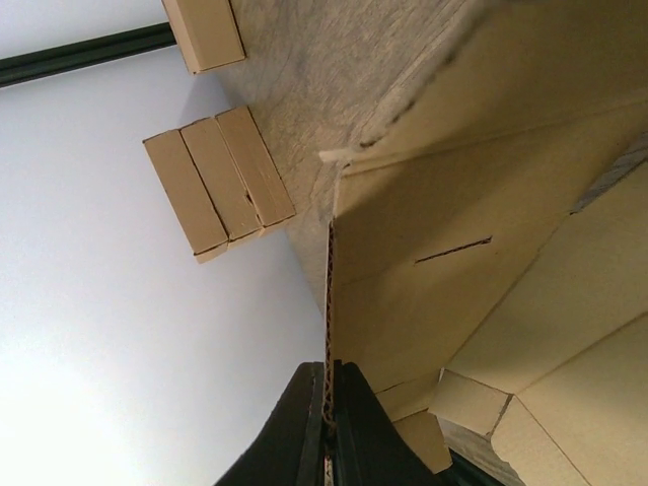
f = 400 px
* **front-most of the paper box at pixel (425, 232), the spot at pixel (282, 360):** The paper box at pixel (425, 232)
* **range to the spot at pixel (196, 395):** 68.8 centimeters
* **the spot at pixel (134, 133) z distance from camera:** 70.6 centimeters
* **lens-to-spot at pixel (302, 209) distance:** 55.1 centimeters
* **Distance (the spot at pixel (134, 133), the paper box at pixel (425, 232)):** 71.8 centimeters
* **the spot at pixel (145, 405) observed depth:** 66.5 centimeters
